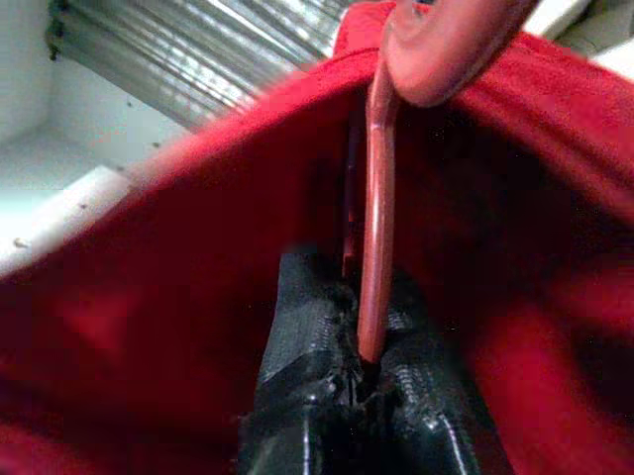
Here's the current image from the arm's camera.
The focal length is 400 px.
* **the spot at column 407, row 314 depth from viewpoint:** 6cm.
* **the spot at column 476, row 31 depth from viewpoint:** 5cm.
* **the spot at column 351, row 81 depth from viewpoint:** 7cm.
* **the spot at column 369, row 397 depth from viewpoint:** 6cm.
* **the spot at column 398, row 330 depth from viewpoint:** 6cm.
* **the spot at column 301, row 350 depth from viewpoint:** 6cm.
